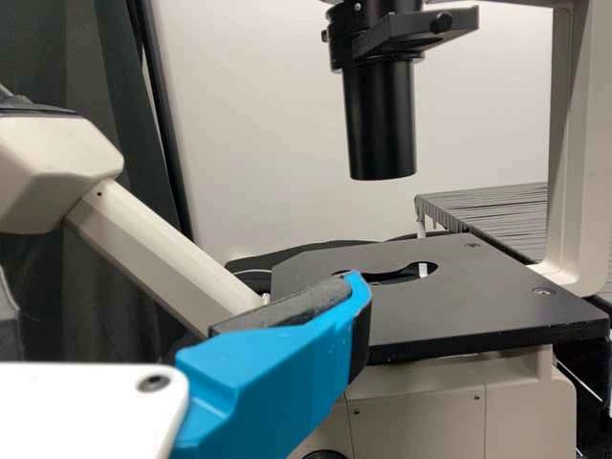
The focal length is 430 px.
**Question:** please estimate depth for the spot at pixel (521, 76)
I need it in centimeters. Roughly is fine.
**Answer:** 104 centimeters

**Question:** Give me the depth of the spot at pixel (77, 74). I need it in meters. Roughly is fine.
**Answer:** 1.02 meters

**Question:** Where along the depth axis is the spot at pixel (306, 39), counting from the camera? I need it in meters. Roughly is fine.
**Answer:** 1.05 meters

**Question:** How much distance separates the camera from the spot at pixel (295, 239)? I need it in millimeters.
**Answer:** 1163 millimeters

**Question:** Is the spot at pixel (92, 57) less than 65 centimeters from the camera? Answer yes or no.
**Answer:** No

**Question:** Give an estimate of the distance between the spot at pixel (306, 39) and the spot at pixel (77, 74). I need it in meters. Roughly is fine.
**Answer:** 0.55 meters

